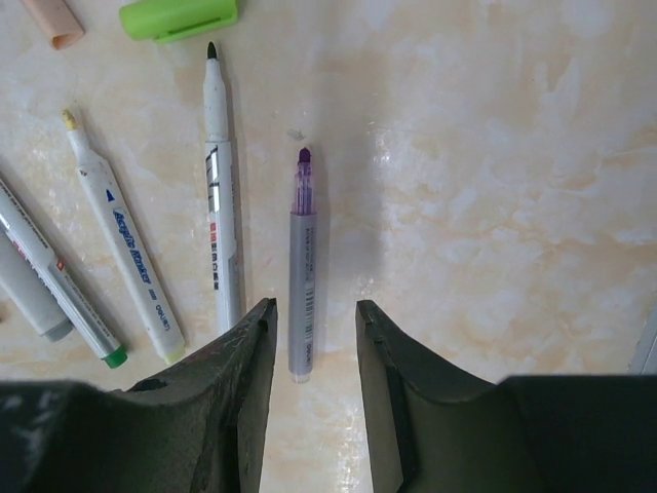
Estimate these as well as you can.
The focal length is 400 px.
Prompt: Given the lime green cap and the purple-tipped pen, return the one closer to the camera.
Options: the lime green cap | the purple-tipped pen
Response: the lime green cap

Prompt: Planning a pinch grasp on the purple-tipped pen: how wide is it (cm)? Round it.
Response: 1 centimeter.

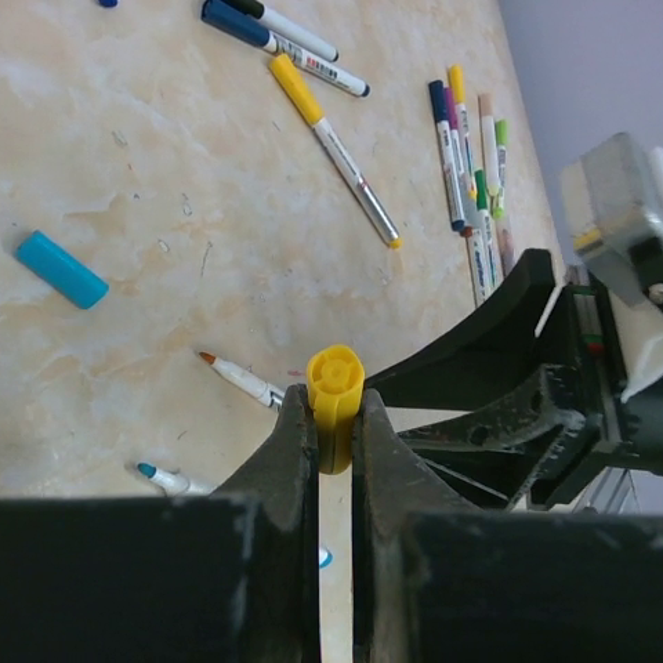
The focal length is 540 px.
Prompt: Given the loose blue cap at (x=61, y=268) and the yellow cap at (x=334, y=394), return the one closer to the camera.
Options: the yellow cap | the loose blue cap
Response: the yellow cap

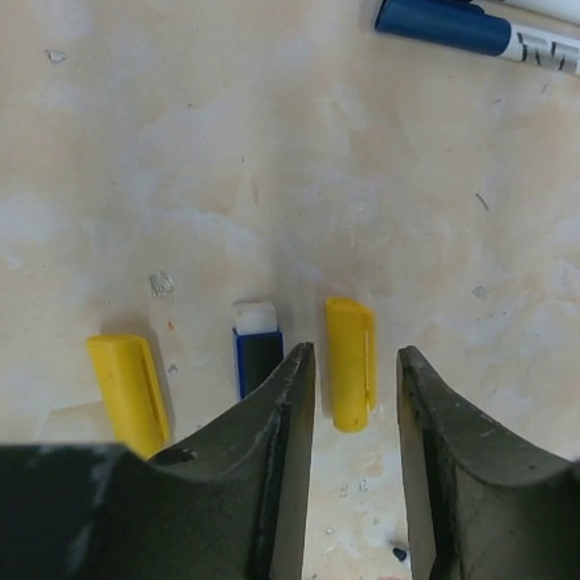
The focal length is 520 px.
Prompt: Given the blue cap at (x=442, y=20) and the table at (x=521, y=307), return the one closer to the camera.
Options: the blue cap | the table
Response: the blue cap

